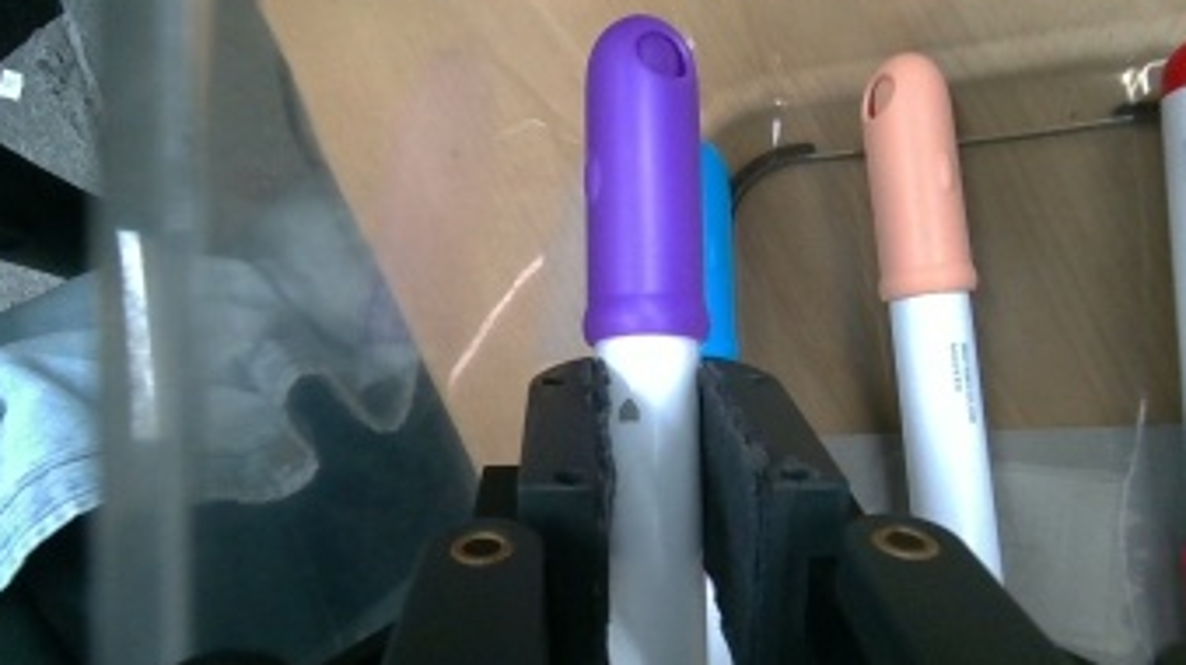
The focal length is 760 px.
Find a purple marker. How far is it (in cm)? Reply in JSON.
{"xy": [645, 299], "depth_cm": 10.4}
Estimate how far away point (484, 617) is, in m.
0.062
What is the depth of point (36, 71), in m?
1.093
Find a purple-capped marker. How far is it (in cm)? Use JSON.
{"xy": [641, 183], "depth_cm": 10.7}
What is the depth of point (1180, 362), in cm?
13.3
